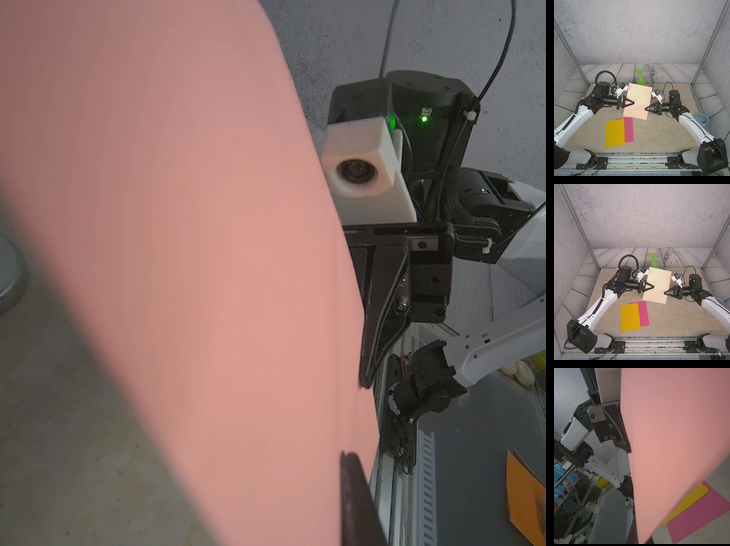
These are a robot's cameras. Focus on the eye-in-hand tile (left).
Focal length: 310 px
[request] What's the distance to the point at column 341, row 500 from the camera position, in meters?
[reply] Roughly 0.067 meters.
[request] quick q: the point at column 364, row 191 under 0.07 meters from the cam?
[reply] No.
